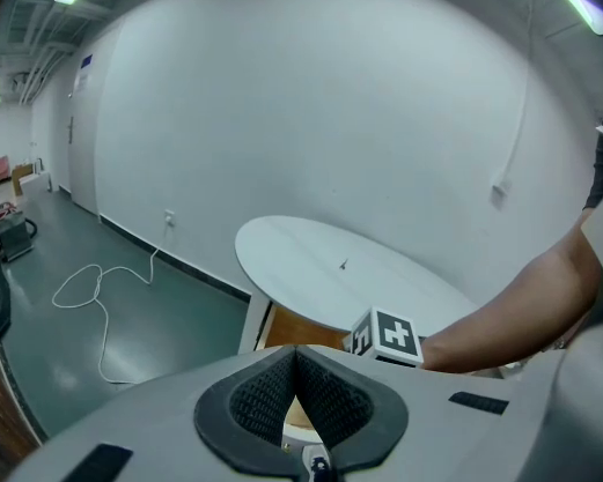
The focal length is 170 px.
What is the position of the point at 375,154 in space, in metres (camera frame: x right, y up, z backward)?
(0.327, 0.387, -0.719)

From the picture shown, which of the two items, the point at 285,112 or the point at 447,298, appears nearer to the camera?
the point at 447,298

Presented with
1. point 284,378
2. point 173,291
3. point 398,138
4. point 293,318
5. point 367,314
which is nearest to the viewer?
point 284,378

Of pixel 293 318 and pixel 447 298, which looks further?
pixel 447 298

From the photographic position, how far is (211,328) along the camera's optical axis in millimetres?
903

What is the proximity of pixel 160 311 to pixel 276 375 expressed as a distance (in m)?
1.212

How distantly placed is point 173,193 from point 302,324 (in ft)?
3.723

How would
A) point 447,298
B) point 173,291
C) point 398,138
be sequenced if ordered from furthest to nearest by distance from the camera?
point 173,291
point 398,138
point 447,298

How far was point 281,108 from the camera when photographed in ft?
2.372

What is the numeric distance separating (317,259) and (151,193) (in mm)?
1317

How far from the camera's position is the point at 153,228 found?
43.63 inches

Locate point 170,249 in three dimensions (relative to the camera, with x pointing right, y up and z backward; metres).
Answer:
(-0.991, -0.042, -1.132)

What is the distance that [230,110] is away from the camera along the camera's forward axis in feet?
2.497

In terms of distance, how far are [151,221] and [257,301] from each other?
4.036 ft

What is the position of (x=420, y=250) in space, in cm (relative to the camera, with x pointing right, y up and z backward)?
(60.6, -3.6, -80.5)

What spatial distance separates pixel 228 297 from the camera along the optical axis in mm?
1150

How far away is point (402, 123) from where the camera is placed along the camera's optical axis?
0.648 m

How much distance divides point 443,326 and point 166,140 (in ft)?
5.285

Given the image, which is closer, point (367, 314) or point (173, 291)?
point (367, 314)

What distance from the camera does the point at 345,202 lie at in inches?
32.02

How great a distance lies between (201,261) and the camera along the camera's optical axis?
1.104 m

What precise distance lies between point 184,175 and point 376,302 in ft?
3.874

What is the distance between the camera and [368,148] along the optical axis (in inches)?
28.25
